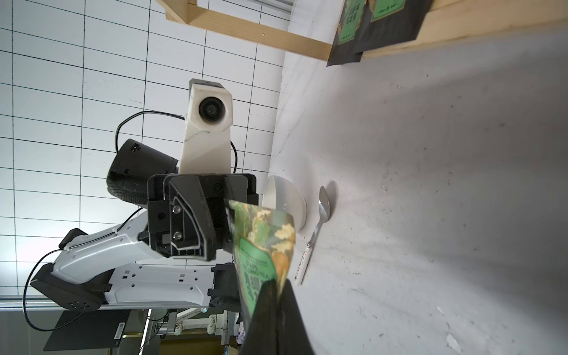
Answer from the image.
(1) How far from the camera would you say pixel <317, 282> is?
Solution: Approximately 281 mm
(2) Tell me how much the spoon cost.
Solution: The photo doesn't show what the spoon cost, so I can't tell.
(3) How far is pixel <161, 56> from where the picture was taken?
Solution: Approximately 630 mm
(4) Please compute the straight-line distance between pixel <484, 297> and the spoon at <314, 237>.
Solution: Approximately 203 mm
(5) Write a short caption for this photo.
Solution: A robot's wrist view of a pale work surface with a spoon, a green-and-tan packet and a second robot arm beside a white tiled wall.
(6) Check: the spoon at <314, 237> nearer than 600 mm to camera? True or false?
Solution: True
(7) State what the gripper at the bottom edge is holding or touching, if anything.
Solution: The dark gripper fingers appear to be holding a packet with green and tan patterning.
